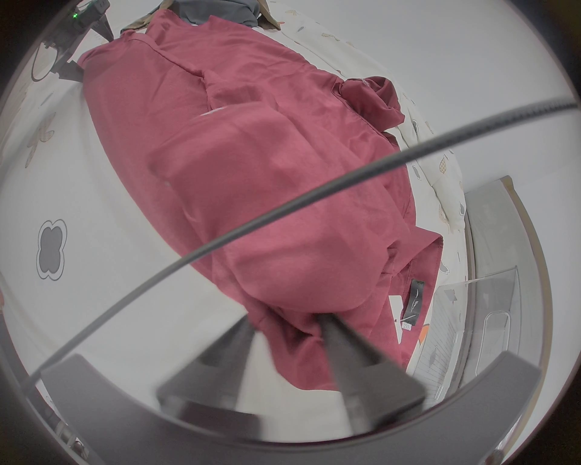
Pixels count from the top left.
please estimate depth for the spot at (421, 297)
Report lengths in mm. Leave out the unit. 134
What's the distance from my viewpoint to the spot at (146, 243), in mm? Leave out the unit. 71
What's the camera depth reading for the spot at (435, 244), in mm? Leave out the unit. 148
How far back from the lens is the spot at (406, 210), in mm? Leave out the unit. 191
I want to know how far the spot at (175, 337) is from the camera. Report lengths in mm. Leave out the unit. 66
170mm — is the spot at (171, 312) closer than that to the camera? Yes
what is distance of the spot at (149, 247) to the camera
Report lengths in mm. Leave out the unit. 72
